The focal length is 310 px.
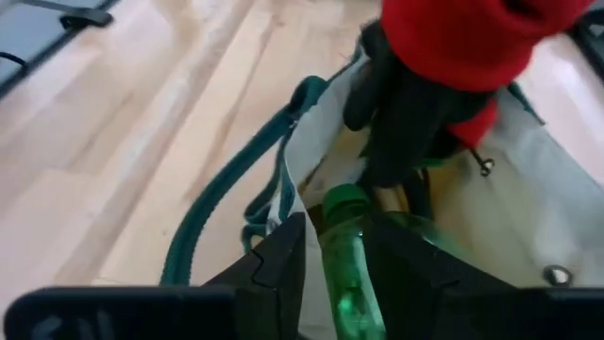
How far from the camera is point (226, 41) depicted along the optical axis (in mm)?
409

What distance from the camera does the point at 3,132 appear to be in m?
0.28

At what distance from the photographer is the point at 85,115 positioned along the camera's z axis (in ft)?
1.00

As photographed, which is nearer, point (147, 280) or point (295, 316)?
point (295, 316)

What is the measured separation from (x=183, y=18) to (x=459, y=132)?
0.43 meters

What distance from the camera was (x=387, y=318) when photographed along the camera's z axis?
8.3 cm

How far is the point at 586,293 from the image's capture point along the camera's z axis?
34mm

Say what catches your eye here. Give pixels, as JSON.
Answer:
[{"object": "dark green loop handle", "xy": [209, 197]}, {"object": "green spray bottle", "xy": [344, 246]}]

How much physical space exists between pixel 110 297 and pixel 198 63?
1.266ft

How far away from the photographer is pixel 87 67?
0.35 metres

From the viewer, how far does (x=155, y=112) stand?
31.8cm

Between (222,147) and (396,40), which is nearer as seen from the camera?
(396,40)

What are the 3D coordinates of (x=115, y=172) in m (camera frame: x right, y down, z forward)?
(-0.167, 0.001, 0.271)

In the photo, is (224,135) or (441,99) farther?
(224,135)

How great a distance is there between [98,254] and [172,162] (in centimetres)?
9.5

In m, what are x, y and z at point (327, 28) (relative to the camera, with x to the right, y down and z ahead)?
(0.038, -0.214, 0.458)

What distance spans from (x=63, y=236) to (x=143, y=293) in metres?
0.26

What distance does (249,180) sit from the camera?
0.28 m
